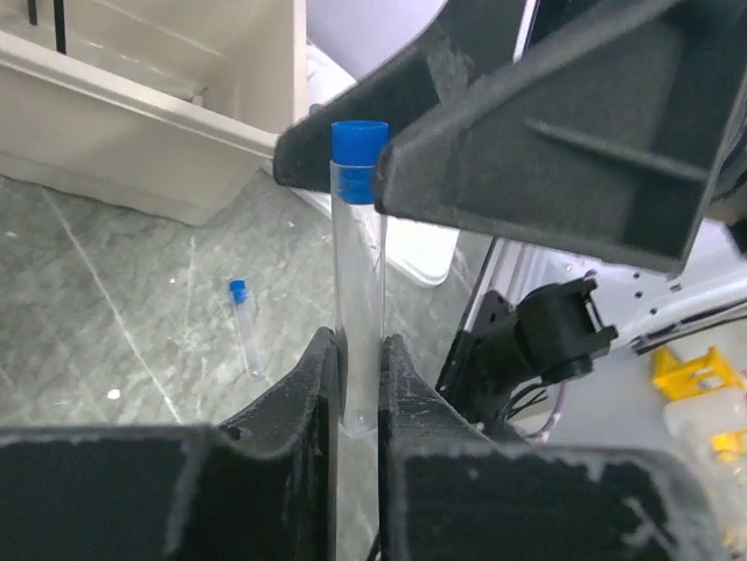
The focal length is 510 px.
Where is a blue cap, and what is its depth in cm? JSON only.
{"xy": [358, 134], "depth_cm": 10.5}
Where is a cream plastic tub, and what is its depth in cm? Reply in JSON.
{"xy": [88, 123], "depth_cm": 29.6}
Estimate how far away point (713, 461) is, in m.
0.743
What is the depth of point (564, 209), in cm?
11.0
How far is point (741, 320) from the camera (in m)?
0.731
